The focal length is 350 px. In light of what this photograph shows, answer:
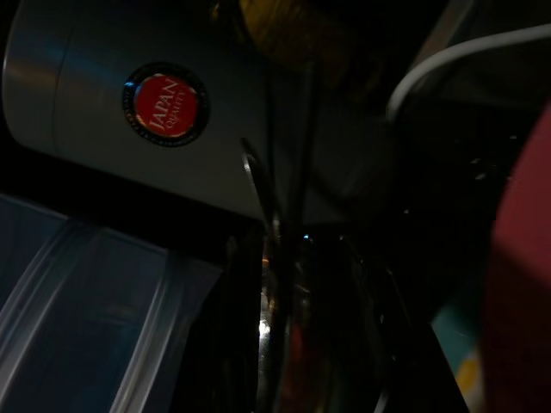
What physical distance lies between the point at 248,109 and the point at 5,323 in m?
0.27

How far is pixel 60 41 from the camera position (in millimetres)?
187

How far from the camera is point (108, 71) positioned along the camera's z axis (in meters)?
0.19

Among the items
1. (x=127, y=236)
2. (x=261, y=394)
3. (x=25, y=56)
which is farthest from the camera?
(x=127, y=236)

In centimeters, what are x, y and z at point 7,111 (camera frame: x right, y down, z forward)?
(-15.8, -5.6, 19.8)

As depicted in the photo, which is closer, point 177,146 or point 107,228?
point 177,146

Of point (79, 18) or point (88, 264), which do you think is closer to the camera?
point (79, 18)

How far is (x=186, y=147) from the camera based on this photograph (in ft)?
0.71

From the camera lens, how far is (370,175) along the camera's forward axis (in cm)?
24.7

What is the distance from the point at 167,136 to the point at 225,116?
0.04m

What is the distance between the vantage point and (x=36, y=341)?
0.29 metres

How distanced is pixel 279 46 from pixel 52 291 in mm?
325

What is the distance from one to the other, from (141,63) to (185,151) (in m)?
0.06

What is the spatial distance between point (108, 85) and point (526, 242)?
0.701 ft

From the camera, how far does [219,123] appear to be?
21.3 cm

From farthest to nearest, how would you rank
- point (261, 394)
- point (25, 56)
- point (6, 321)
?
point (6, 321) > point (25, 56) > point (261, 394)

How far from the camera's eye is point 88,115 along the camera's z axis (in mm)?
202

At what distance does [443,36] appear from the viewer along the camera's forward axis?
0.30m

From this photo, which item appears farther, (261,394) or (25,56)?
(25,56)

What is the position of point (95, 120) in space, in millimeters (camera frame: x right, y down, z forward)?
(-108, -52, 204)

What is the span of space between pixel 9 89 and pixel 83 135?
0.04 m

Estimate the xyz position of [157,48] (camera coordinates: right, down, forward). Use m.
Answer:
(-0.069, -0.093, 0.199)

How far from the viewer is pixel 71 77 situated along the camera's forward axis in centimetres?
19.2
